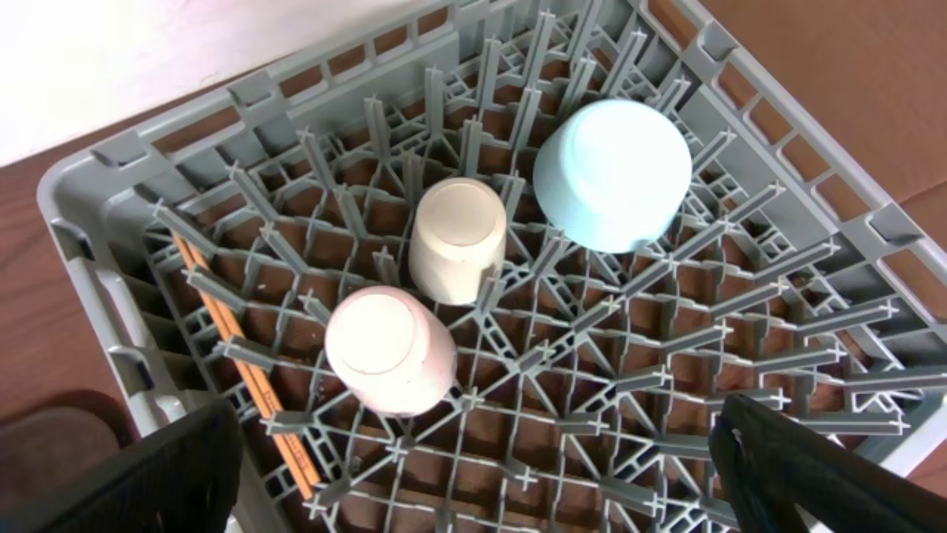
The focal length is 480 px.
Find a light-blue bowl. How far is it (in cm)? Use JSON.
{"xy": [613, 160], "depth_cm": 33.6}
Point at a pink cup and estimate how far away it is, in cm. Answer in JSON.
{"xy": [389, 342], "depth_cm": 25.3}
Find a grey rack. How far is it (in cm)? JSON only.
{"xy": [761, 308], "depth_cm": 39.1}
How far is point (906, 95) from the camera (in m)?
0.47
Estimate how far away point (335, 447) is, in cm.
34.4
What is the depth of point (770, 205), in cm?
39.9
